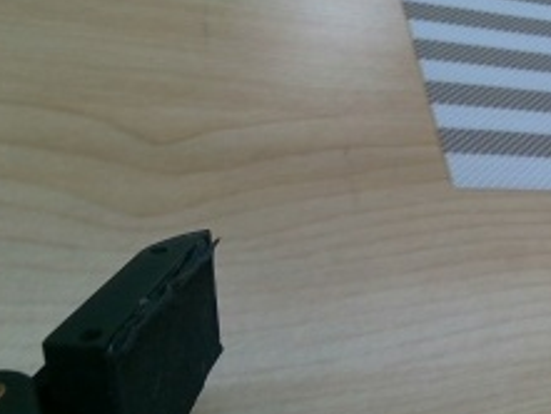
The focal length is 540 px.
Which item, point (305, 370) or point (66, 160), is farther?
point (66, 160)

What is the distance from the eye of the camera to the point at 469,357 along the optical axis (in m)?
0.142

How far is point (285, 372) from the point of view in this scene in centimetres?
13.5

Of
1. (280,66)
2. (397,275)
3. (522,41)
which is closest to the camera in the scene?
(397,275)

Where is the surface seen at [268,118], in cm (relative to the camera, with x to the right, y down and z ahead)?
(-0.2, -2.8, 17.7)

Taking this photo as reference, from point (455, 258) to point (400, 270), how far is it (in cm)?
1.9

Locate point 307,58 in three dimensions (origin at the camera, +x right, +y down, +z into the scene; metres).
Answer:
(0.012, -0.052, 0.194)

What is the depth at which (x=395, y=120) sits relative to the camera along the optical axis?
7.27 inches

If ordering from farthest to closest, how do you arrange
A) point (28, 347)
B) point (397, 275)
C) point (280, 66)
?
point (280, 66), point (397, 275), point (28, 347)

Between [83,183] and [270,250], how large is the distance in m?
0.053

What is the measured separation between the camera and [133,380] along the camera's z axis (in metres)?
0.071

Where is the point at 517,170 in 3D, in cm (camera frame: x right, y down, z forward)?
(8.5, -1.3, 18.0)

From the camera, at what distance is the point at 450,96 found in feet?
0.636

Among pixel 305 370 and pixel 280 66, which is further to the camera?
pixel 280 66

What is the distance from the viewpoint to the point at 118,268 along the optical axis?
0.479 feet

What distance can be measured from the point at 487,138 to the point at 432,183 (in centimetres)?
3.2

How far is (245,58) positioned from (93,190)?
68mm

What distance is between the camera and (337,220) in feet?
0.527

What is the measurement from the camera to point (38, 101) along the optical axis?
0.169m

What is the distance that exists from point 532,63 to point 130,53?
0.153 m

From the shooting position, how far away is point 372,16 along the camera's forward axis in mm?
212

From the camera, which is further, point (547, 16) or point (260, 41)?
point (547, 16)

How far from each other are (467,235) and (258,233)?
0.065 metres
